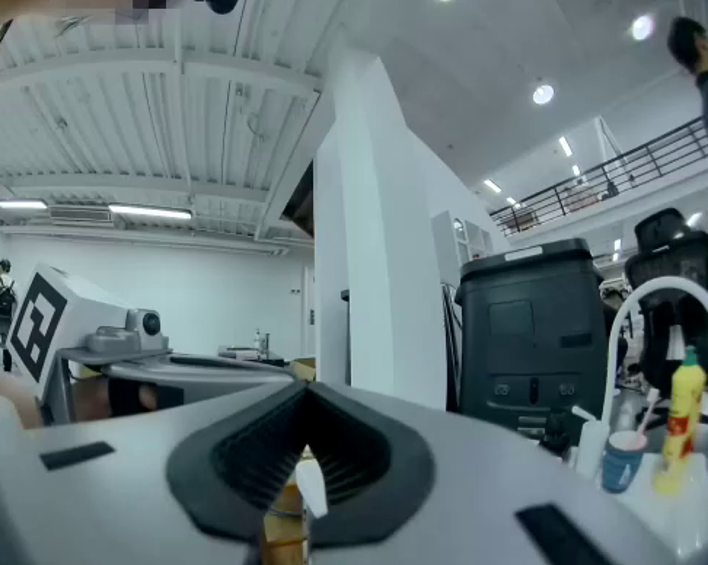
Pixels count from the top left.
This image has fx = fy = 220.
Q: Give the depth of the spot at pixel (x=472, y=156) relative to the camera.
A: ~415.9cm
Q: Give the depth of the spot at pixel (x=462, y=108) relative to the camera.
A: ~326.1cm
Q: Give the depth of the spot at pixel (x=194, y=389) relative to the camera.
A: ~8.5cm
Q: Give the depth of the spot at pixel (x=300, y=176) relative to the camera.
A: ~225.3cm
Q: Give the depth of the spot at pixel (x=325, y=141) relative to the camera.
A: ~181.8cm
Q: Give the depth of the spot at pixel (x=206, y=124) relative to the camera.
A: ~153.0cm
